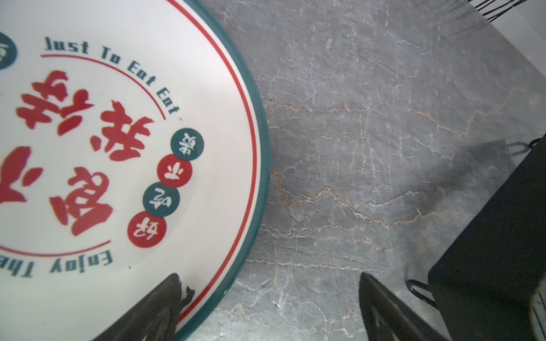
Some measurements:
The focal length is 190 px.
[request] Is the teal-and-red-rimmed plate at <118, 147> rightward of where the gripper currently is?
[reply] no
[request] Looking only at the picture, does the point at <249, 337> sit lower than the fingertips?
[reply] Yes.
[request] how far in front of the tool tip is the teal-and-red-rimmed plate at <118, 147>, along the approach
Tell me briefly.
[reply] Something like 0.036 m.
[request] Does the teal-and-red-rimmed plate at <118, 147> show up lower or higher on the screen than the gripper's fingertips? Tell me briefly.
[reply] In the image, the teal-and-red-rimmed plate at <118, 147> appears higher than the gripper's fingertips.
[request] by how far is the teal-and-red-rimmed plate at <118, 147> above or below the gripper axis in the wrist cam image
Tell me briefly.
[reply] Go 0.053 m up.
